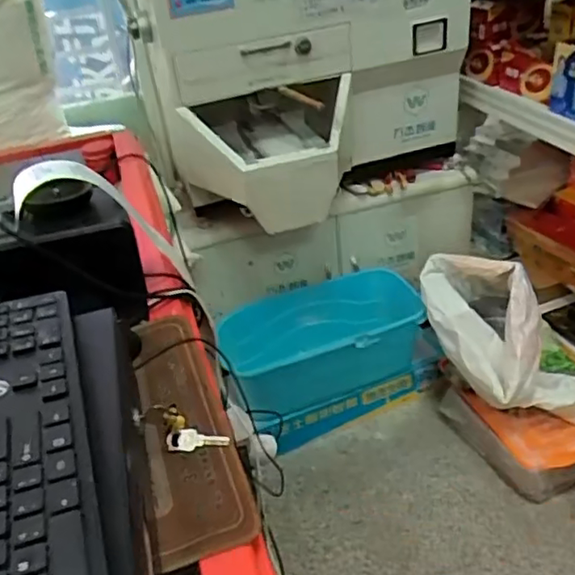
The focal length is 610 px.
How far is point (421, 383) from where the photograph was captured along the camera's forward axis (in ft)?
4.934

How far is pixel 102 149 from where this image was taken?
111.7 centimetres

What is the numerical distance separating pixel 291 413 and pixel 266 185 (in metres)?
0.537

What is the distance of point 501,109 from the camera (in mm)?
1252

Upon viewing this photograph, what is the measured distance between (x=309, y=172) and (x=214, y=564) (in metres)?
0.852

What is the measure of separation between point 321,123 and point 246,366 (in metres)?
0.577

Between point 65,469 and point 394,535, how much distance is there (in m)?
1.096

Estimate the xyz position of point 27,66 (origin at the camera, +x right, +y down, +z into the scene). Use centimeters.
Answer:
(-46.6, -39.5, 109.7)

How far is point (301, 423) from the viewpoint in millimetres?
1440

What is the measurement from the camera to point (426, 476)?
1.421m

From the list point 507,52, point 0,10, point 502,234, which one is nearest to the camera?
point 0,10

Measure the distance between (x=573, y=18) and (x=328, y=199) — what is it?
0.541 meters

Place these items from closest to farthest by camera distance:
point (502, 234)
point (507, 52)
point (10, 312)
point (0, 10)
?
point (10, 312) < point (0, 10) < point (507, 52) < point (502, 234)

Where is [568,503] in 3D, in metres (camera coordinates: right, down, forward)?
(0.595, 0.457, 1.296)

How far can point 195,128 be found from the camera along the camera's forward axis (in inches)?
45.71

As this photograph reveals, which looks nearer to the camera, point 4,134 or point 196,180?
point 4,134

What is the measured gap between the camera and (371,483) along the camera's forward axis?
1417mm

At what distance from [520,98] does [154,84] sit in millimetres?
727

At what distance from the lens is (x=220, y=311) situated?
1494mm

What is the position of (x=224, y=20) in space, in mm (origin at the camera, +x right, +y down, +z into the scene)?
(-105, -444, 1019)

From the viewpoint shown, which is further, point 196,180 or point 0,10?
point 196,180

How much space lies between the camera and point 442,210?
4.729ft
